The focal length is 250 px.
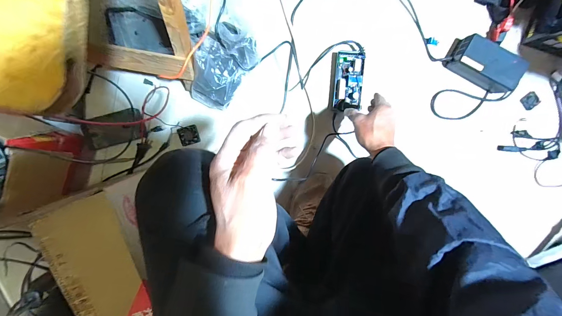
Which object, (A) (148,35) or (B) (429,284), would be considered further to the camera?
(A) (148,35)

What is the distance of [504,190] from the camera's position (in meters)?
0.755

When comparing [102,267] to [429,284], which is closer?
[429,284]

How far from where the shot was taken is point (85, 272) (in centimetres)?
43.0

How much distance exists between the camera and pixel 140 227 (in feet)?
0.958

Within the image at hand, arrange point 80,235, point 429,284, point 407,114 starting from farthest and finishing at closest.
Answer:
point 407,114 → point 80,235 → point 429,284

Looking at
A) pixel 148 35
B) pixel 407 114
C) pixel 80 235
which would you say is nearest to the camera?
pixel 80 235

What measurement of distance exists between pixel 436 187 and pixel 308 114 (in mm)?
409

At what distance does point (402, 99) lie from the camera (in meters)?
0.731

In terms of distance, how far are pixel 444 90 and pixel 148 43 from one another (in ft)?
2.576

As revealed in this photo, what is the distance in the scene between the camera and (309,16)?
0.655 m

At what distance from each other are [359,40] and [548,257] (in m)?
0.821

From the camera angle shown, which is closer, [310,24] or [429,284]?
[429,284]

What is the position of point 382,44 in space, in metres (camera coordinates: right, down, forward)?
(0.273, -0.305, 0.686)

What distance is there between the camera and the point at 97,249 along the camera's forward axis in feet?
1.418

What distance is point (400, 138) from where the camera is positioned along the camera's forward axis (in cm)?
75.9

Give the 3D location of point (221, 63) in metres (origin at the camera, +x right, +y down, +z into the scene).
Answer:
(-0.139, -0.220, 0.594)

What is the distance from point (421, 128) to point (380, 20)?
318mm

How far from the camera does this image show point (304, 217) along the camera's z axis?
0.633 metres

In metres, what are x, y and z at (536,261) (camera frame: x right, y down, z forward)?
(0.755, 0.307, 0.752)

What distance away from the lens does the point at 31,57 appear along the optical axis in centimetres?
14.3

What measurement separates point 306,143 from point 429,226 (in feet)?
1.406

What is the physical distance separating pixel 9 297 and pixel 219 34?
2.069 feet
